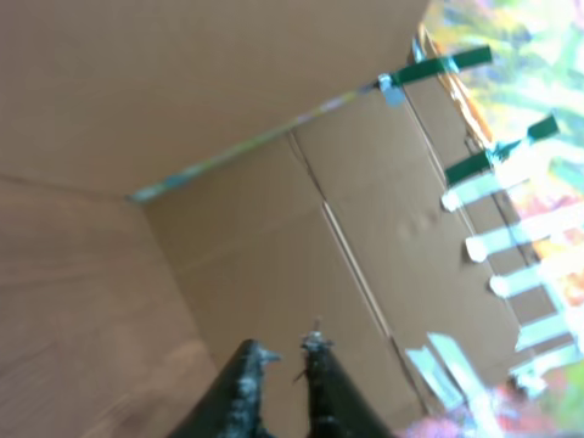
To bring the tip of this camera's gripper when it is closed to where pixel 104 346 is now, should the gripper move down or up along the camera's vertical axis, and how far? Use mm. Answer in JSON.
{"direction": "down", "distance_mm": 167}

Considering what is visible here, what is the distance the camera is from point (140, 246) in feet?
3.028

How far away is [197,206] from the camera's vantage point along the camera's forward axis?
40.83 inches

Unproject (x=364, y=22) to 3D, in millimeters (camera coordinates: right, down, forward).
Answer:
(118, -321, 643)

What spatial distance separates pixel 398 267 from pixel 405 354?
0.725ft

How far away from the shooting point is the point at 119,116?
580mm

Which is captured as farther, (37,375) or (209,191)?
(209,191)

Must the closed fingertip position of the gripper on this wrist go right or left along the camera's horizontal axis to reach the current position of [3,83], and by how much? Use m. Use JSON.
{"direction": "left", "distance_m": 0.302}

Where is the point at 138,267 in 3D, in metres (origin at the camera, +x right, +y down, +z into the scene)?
(-0.336, 0.105, 0.860)

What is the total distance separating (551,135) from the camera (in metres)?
1.001

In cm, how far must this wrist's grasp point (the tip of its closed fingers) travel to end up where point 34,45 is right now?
43.5

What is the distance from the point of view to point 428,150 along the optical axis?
1.013 metres

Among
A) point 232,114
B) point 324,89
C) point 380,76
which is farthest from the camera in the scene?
point 380,76

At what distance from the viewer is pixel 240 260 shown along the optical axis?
1.028m

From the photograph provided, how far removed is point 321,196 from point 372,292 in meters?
0.278

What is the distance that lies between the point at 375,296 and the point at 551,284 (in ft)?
1.442

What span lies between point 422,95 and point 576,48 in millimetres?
412

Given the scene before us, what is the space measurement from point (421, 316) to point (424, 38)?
717 millimetres

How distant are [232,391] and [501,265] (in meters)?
1.071

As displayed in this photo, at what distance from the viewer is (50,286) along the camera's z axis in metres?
0.568

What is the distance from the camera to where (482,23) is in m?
1.022

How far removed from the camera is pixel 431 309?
996mm

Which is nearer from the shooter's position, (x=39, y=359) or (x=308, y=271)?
(x=39, y=359)

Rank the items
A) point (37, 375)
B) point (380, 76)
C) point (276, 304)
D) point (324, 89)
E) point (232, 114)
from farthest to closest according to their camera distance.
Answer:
point (276, 304) > point (380, 76) > point (324, 89) > point (232, 114) > point (37, 375)

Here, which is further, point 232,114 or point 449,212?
point 449,212

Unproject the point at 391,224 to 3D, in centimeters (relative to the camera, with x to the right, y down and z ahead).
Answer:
(25.3, 1.4, 101.1)

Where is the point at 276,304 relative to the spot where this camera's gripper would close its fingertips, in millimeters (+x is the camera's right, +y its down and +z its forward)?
(-38, 187, 925)
